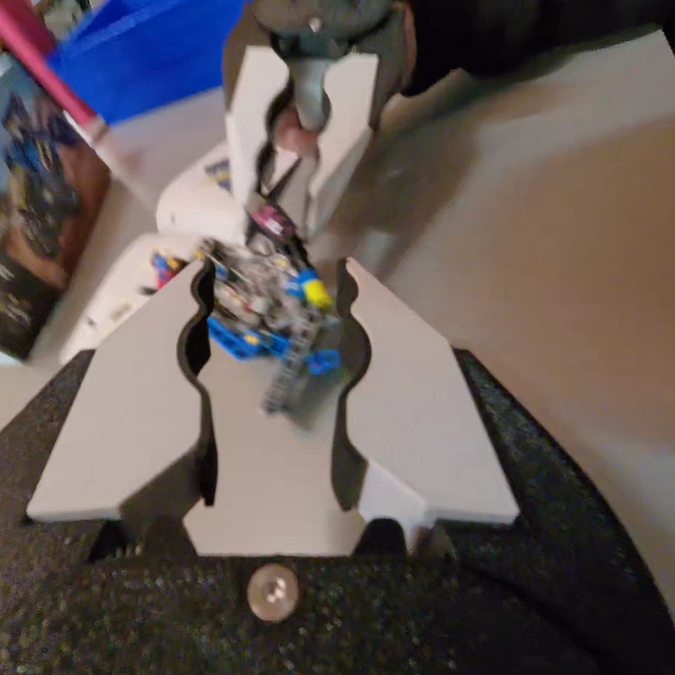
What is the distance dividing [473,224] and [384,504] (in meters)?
0.213

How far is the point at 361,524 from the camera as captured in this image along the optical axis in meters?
0.187

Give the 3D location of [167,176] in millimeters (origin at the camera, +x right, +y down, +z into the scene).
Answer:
(-181, -170, 400)

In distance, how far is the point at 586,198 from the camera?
236 millimetres

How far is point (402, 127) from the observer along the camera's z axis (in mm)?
317

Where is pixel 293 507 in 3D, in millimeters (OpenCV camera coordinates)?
(-23, 77, 198)

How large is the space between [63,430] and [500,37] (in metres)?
0.339

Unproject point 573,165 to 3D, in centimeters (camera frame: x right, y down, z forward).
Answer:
(12.9, -9.9, 25.0)

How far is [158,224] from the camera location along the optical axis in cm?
33.9

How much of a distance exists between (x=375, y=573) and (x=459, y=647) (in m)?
0.011

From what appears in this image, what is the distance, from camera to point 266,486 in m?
0.206

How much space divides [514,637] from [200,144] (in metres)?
0.464

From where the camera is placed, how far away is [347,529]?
187mm

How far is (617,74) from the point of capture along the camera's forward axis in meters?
0.275

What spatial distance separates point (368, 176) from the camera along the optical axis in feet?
0.984

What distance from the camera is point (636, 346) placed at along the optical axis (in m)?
0.194
